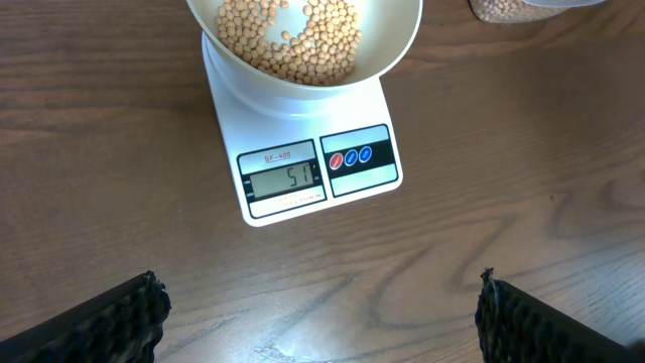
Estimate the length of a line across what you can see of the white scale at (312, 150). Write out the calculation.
Physical size ≈ 14.9 cm
Opposite edges: (222, 132), (382, 92)
Size in the image = sqrt((382 - 222)^2 + (132 - 92)^2) = 165 px
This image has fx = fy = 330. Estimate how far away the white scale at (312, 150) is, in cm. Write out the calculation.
Depth = focal length * physical size / size in the image = 330 * 14.9 / 165 = 29.8 cm
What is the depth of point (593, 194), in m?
0.389
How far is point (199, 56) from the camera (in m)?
0.291
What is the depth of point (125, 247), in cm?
25.6
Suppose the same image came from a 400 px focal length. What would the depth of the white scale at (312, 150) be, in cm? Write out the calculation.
Depth = focal length * physical size / size in the image = 400 * 14.9 / 165 = 36.1 cm
